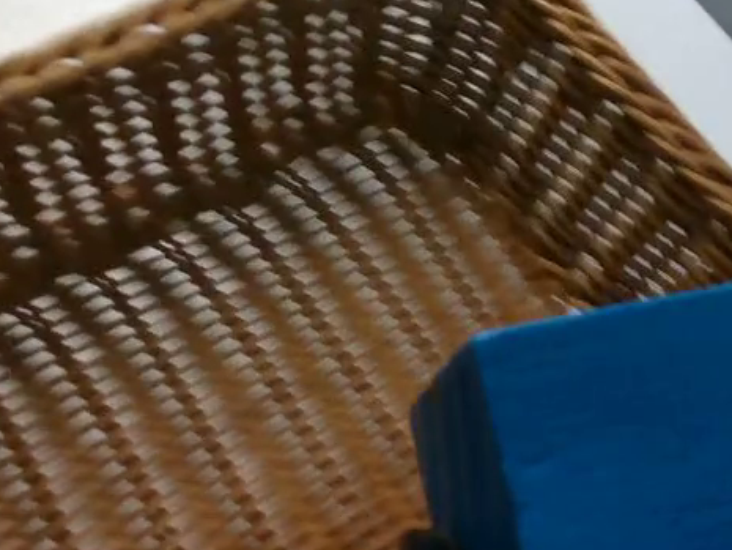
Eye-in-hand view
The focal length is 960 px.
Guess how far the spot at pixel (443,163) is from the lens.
46.5 centimeters
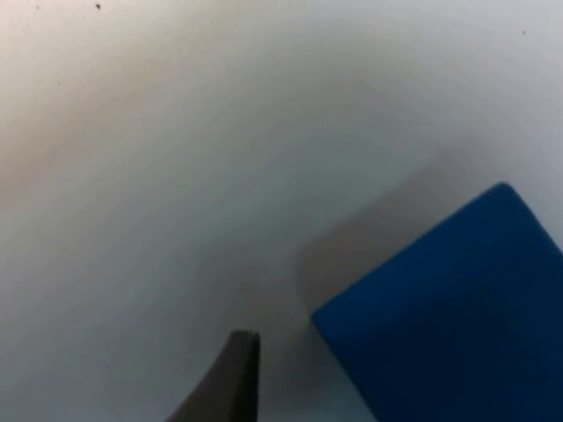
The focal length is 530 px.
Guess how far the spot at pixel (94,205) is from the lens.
17.4 centimeters
